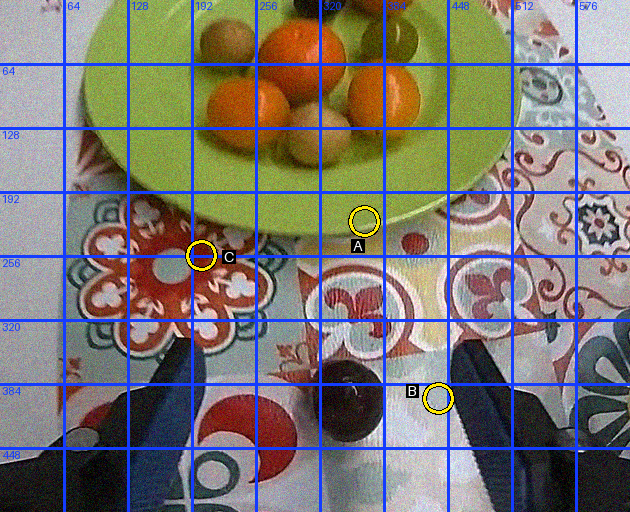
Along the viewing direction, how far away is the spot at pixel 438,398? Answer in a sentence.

The picture puts the spot at pixel 438,398 at a depth of 0.172 m.

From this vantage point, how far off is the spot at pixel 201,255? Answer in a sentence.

In this image, the depth of the spot at pixel 201,255 is roughly 0.190 m.

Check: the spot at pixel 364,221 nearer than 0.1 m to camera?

no

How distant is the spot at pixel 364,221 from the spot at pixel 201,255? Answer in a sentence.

The distance separating the spot at pixel 201,255 and the spot at pixel 364,221 is roughly 0.066 m.

